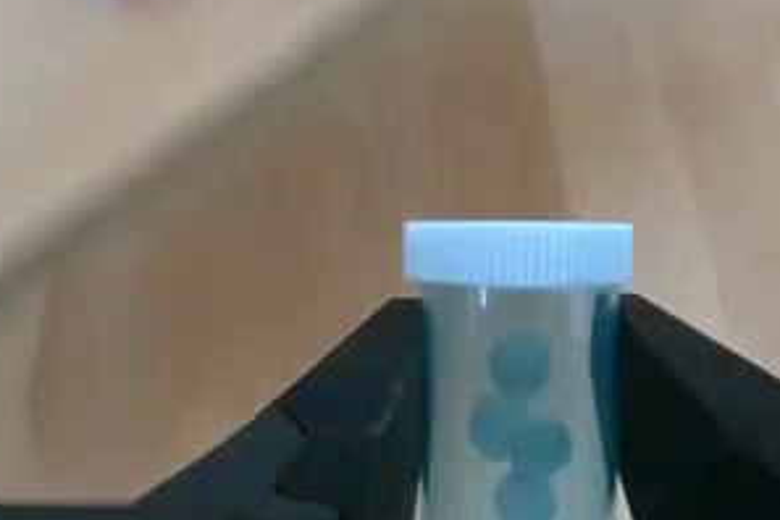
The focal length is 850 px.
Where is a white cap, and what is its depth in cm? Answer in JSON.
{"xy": [542, 256], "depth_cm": 9.2}
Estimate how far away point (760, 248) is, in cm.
29.9
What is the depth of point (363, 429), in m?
0.069
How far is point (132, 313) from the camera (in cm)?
29.4
